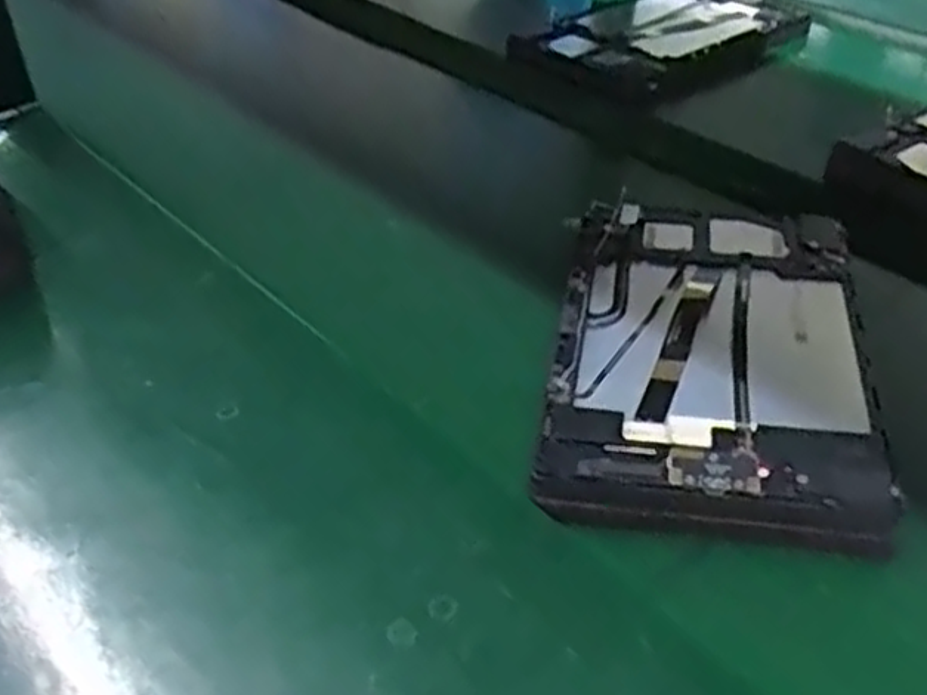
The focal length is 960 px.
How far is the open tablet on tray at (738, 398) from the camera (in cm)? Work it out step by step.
Opposite edges: (528, 488), (901, 488)
Actual size ~ 19.1 cm
Size in pixels = 901 - 528 = 373 px
Depth = focal length * actual size / size in pixels = 960 * 19.1 / 373 = 49.2 cm
